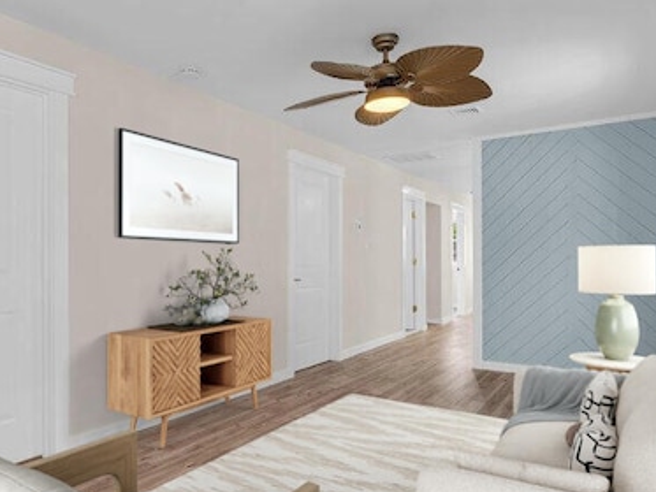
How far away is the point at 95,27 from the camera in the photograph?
2.91 meters

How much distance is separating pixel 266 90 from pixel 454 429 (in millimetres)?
2847

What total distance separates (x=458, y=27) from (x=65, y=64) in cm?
232

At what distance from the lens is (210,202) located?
419cm

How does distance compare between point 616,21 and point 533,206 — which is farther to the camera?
point 533,206

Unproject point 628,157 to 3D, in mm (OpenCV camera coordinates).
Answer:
(2691, -804, 5287)

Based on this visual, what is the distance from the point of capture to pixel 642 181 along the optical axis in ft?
17.2

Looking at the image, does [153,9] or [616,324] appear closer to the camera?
[153,9]

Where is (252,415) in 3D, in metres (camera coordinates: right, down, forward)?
(-0.58, 1.27, 3.89)

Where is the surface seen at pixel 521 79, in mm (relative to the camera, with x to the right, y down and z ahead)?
(1376, -1210, 4127)

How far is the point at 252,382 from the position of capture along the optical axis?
13.0ft

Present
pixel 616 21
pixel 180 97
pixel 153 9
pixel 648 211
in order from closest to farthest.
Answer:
pixel 153 9 → pixel 616 21 → pixel 180 97 → pixel 648 211

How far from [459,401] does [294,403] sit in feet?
4.47

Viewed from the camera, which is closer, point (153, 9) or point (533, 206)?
point (153, 9)

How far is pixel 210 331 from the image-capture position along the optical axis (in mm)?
3598

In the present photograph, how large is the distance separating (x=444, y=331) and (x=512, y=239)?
11.0 feet

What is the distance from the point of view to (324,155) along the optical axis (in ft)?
19.4

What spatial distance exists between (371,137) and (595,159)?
2.09 m

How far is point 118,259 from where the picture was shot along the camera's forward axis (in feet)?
11.1

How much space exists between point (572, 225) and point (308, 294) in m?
2.63

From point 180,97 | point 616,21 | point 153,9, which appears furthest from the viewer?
point 180,97

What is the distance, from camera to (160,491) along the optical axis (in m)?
2.53

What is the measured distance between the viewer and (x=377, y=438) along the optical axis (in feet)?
11.3
